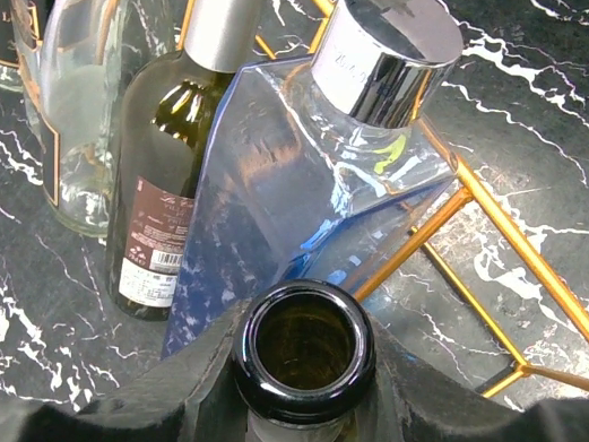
In the gripper's forward direction, the gap from the tips to the wine bottle at (176, 88) measures 12.2cm.
The lateral correction needed for the wine bottle at (176, 88) is to the left.
